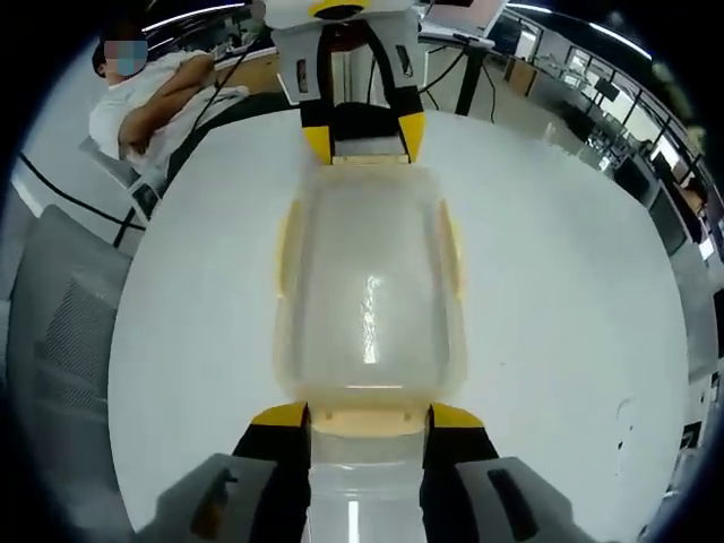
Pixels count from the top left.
Prompt: Need depth of the container at [368, 283] from the camera. Reply in plain English.
Response: The camera is separated from the container at [368, 283] by 153 mm.

Prompt: What's the 3D distance the tabletop at [566, 283] to the container at [368, 283]? Reply in plain English.
Response: The distance from the tabletop at [566, 283] to the container at [368, 283] is 204 mm.

Prompt: depth from camera for the tabletop at [566, 283]
Reply in plain English.
Response: The distance between the camera and the tabletop at [566, 283] comes out to 177 mm.

Prompt: I'd like to know the distance between the point at [298, 380] and the point at [268, 106]. Reply in plain English.
Response: Measured in 3D, the distance from the point at [298, 380] to the point at [268, 106] is 738 mm.

